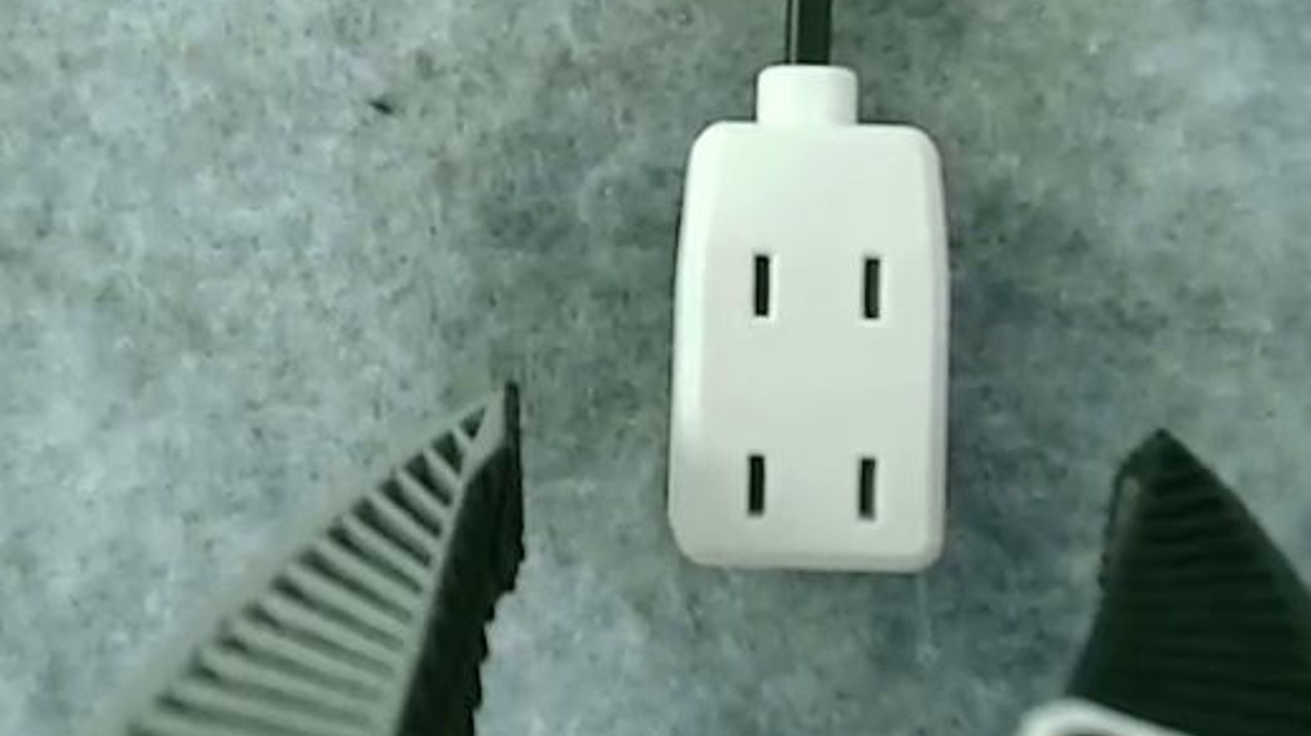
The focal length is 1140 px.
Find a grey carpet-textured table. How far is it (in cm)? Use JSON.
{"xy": [167, 1], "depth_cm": 14.7}
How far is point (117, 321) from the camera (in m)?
0.146
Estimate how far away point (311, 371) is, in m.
0.145
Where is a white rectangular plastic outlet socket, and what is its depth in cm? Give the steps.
Location: (810, 341)
Edge pixels: (804, 567), (818, 66)
Apparent size = √((818 - 804)² + (567 - 66)²) = 501 px
Physical size ≈ 5.2 cm
Distance = focal length × physical size / apparent size = 1140 × 5.2 / 501 = 11.8 cm
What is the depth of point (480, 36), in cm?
14.6
